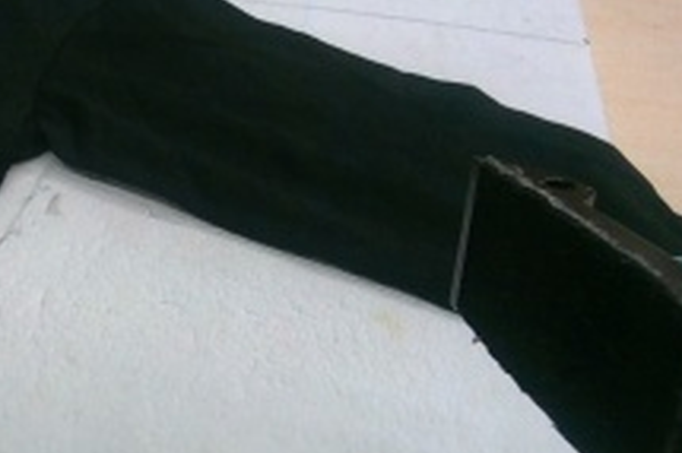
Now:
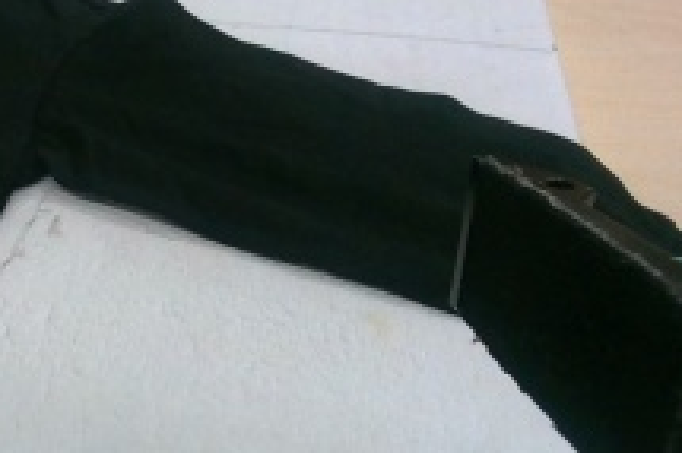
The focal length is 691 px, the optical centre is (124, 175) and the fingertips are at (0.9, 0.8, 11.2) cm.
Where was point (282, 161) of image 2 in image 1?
[295, 147]
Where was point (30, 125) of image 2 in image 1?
[32, 96]
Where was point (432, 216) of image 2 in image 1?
[449, 212]
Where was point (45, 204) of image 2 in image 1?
[45, 180]
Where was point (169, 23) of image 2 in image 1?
out of view
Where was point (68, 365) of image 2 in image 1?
[61, 354]
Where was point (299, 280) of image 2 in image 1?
[309, 273]
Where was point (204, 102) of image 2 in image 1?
[216, 82]
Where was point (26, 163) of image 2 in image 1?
[27, 136]
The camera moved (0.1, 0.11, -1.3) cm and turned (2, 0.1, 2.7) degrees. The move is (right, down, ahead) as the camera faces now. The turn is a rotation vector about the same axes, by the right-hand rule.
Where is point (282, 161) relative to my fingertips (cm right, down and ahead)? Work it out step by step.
Same point in image 1: (295, 147)
Lens distortion: small, but the point shifts too little to triangulate reliably
Depth ≈ 26.7 cm
Right of the camera = (x − centre x) × depth / focal length = (282 − 124) × 26.7 / 691 = 6.1 cm
Down from the camera = (y − centre y) × depth / focal length = (161 − 175) × 26.7 / 691 = -0.5 cm
Offset = (right, down, depth) − fingertips = (6.1, -0.5, 26.7) − (0.9, 0.8, 11.2) = (5.2, -1.3, 15.5) cm
Between the fingers? no
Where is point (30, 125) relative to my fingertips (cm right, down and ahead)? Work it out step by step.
Same point in image 1: (32, 96)
Lens distortion: small
Corrected for the turn = (32, 96) rotated by (-2, -0.1, -2.7) degrees = (28, 125)
Parallax in x = 28 − 30 = -2 px, too small to triangulate
Depth ≈ 29.1 cm
Right of the camera = (x − centre x) × depth / focal length = (30 − 124) × 29.1 / 691 = -4.0 cm
Down from the camera = (y − centre y) × depth / focal length = (125 − 175) × 29.1 / 691 = -2.1 cm
Offset = (right, down, depth) − fingertips = (-4.0, -2.1, 29.1) − (0.9, 0.8, 11.2) = (-4.9, -2.9, 17.9) cm
Between the fingers? no
